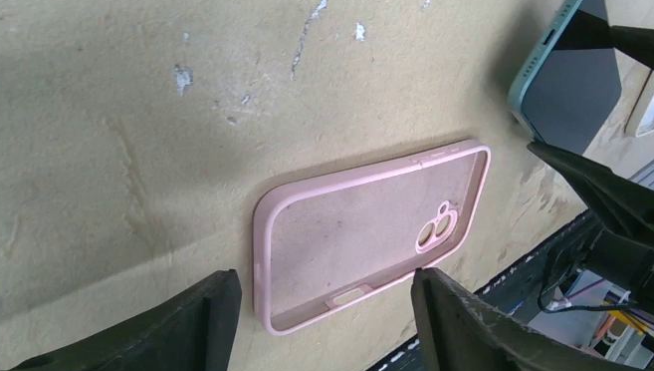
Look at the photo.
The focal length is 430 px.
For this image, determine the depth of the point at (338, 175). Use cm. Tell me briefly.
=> The point at (338, 175) sits 18.8 cm from the camera.
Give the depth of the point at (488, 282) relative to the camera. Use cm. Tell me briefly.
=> The point at (488, 282) lies at roughly 37.4 cm from the camera.
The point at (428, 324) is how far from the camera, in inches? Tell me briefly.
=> The camera is separated from the point at (428, 324) by 5.2 in.
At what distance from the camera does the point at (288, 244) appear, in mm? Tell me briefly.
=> From the lens, the point at (288, 244) is about 189 mm away.
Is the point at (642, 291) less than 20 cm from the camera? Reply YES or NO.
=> NO
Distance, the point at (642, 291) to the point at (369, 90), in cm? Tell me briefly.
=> The estimated distance from the point at (369, 90) to the point at (642, 291) is 42.6 cm.
